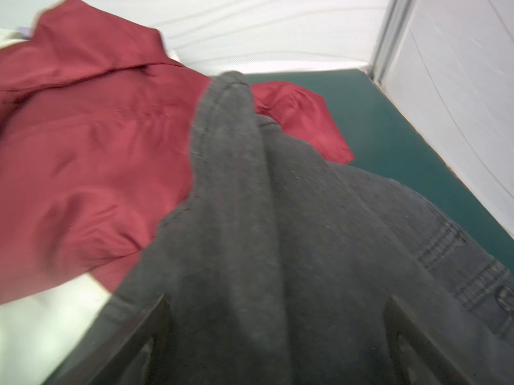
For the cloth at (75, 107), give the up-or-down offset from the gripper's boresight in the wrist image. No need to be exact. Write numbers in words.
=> Up fifty-eight millimetres
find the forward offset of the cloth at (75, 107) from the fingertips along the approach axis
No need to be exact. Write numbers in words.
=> One hundred forty-one millimetres
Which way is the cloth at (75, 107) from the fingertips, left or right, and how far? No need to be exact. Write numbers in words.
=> Left one hundred sixty-seven millimetres
